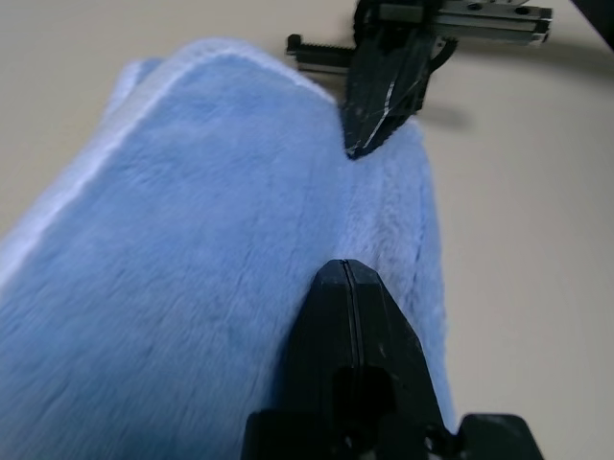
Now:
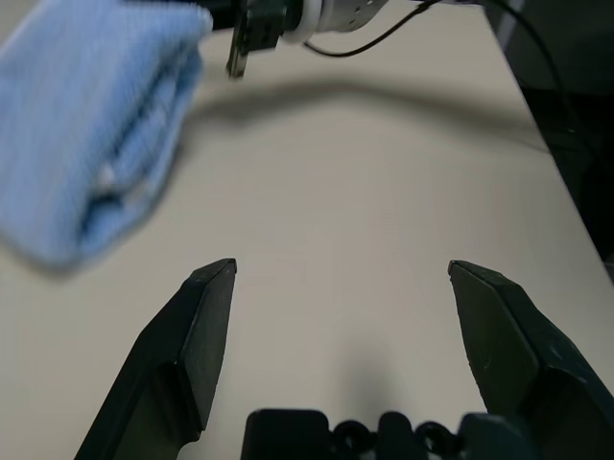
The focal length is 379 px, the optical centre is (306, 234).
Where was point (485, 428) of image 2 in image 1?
on the gripper
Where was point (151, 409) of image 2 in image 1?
on the gripper
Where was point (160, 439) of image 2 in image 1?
on the gripper
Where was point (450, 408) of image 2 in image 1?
out of view
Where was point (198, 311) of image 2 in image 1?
on the gripper
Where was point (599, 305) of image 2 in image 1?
out of view
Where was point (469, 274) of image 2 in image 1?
on the gripper
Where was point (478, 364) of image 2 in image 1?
on the gripper
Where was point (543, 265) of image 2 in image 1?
out of view
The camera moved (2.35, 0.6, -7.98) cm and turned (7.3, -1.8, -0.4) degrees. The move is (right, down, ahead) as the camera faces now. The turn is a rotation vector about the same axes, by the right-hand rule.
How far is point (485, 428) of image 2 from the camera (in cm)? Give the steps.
Match in image 1: it moves with the camera, so can't triangulate
Depth by eye ≈ 6.1 cm
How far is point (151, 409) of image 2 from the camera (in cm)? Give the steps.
Match in image 1: it moves with the camera, so can't triangulate
Depth by eye ≈ 6.8 cm
